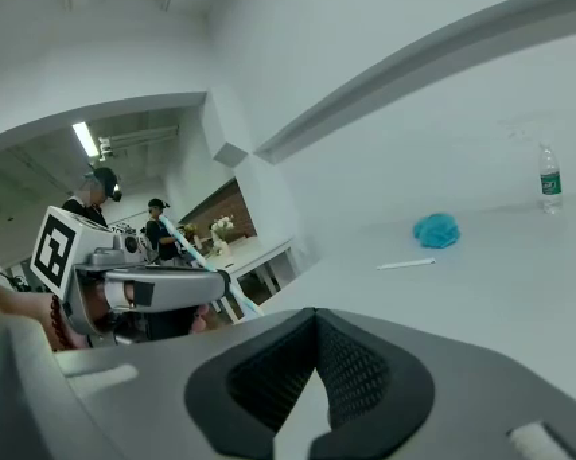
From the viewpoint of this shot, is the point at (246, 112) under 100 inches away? Yes.
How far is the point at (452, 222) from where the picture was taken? The camera is separated from the point at (452, 222) by 517 millimeters.
